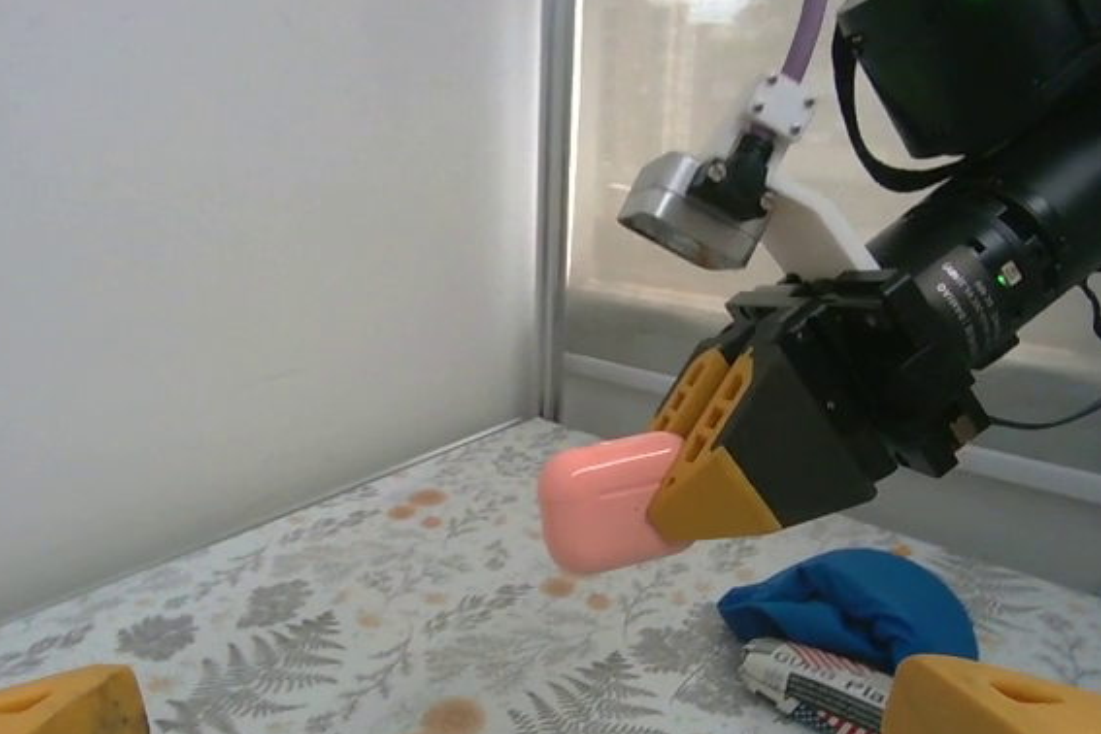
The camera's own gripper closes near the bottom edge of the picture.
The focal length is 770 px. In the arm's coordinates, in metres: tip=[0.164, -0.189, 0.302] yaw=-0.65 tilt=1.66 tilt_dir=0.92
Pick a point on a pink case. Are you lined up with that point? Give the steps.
Pink case: at (595, 492)
Spot straight below the gripper: below the picture
Offset right in the picture ≈ 0.028 m
Offset up in the picture ≈ 0.161 m
Picture right, in the arm's axes = (cos(yaw), sin(yaw)) = (cos(-0.65), sin(-0.65)) = (0.796, -0.605)
Picture up, in the arm's axes = (-sin(yaw), cos(yaw)) = (0.605, 0.796)
Move = offset right * picture right + offset up * picture up = 0.028 * (0.796, -0.605) + 0.161 * (0.605, 0.796) = (0.120, 0.111) m
Goal = tip + move = (0.164, -0.189) + (0.120, 0.111) = (0.284, -0.078) m
Distance to move = sqrt(0.120^2 + 0.111^2) = 0.163 m
Lined up (within 0.02 m)? 0.163 >= 0.02, so no
